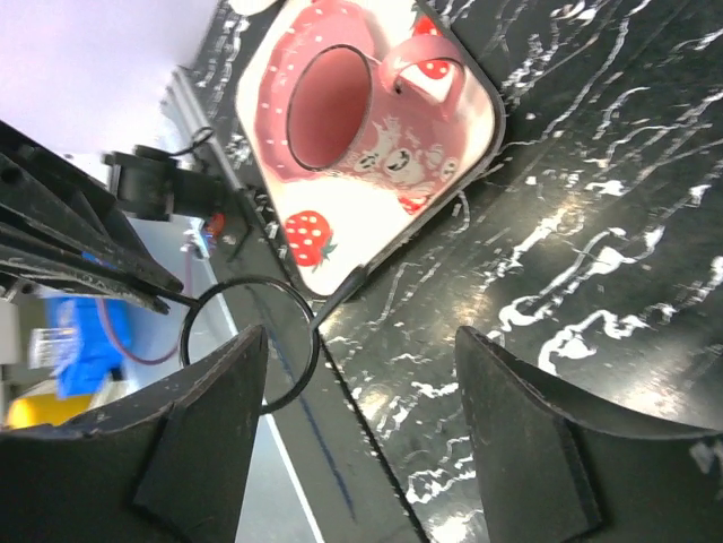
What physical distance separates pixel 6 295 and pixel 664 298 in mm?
374

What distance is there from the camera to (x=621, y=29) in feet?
0.951

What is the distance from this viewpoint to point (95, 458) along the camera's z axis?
0.177 feet

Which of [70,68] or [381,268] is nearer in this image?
[381,268]

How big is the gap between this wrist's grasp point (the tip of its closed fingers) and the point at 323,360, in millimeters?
330

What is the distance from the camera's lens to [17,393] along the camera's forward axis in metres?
2.000

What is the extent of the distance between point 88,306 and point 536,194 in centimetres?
82.8

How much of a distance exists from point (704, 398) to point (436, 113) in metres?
0.250

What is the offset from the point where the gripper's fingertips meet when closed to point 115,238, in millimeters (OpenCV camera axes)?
(-127, -39, 77)

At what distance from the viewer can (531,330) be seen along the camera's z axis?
0.321 meters

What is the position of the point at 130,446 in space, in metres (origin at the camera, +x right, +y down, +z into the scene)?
(-0.033, 0.024, 0.062)

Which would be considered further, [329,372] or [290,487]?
[290,487]

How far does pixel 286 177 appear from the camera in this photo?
49.6 cm

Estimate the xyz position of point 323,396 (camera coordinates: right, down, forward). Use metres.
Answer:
(-0.044, 0.126, 0.465)

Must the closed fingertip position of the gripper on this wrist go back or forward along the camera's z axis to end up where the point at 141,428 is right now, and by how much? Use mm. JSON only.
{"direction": "back", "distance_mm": 83}

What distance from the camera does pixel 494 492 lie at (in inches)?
4.07

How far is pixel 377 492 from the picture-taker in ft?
1.337

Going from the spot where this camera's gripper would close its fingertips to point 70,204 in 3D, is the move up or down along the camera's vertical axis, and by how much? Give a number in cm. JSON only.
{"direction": "up", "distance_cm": 5.5}

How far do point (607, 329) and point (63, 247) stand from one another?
31.2 cm

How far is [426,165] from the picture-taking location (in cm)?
33.6

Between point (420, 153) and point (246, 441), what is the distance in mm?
255

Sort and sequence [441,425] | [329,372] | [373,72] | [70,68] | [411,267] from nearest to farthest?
1. [373,72]
2. [441,425]
3. [411,267]
4. [329,372]
5. [70,68]

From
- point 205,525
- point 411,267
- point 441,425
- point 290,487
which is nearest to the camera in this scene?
point 205,525

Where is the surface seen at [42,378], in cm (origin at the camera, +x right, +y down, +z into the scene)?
(-155.4, 48.9, 210.0)

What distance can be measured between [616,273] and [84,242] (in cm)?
30.1

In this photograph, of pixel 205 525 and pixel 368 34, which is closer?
pixel 205 525

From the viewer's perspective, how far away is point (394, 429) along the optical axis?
0.402m
